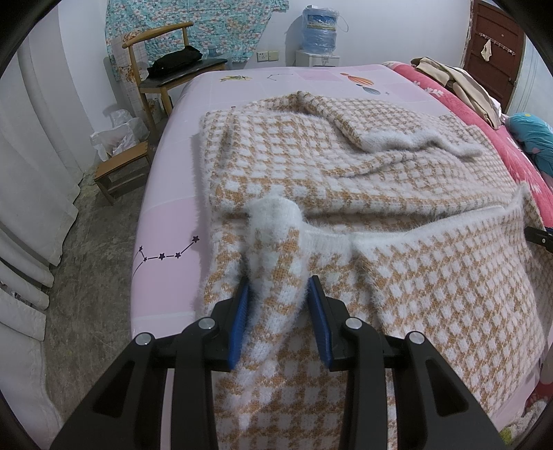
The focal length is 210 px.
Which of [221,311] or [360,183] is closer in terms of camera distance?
[221,311]

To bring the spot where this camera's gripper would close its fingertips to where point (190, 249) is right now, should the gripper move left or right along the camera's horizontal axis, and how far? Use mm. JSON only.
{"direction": "left", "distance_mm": 62}

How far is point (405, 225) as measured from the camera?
12.7 cm

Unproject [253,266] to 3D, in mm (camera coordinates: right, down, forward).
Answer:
(-11, 16, 101)

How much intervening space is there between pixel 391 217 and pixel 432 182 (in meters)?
0.060

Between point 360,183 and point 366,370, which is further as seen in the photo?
point 360,183

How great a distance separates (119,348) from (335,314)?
0.767 meters

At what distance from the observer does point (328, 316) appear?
0.264 feet

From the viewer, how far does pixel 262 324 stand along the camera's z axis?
8.8cm

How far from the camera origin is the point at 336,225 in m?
0.130

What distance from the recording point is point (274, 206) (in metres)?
0.107

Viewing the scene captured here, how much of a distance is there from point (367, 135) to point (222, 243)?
0.156 metres

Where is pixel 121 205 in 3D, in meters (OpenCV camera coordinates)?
(-0.734, -0.131, 0.806)

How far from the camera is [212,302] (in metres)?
0.099

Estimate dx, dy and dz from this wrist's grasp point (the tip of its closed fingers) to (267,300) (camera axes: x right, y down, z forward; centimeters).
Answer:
(-0.4, -0.4, -3.9)

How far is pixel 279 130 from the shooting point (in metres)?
0.165

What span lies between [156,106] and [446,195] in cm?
168.5

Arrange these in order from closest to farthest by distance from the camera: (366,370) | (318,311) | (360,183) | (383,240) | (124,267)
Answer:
(366,370)
(318,311)
(383,240)
(360,183)
(124,267)

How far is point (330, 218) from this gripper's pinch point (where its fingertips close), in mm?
56

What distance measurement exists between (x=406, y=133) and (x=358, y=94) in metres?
0.236

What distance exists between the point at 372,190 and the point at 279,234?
0.250 feet

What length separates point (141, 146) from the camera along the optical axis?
2.456 ft

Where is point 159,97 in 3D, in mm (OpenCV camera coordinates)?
(-861, -1003, 1161)

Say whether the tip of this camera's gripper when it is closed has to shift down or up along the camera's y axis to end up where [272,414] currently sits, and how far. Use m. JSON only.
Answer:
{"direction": "down", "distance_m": 0.052}

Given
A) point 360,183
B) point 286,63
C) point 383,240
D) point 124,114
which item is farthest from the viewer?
point 286,63

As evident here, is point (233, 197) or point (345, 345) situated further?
point (233, 197)

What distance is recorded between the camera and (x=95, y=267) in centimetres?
64.0
